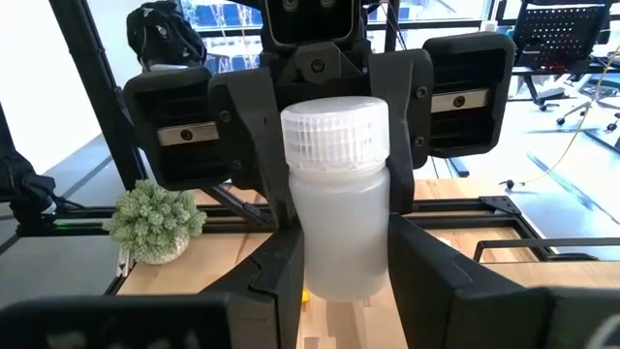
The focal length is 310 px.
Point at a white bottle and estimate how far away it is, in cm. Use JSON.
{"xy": [334, 127], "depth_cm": 8.4}
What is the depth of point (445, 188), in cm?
72.7
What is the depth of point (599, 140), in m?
2.691
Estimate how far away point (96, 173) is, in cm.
246.7
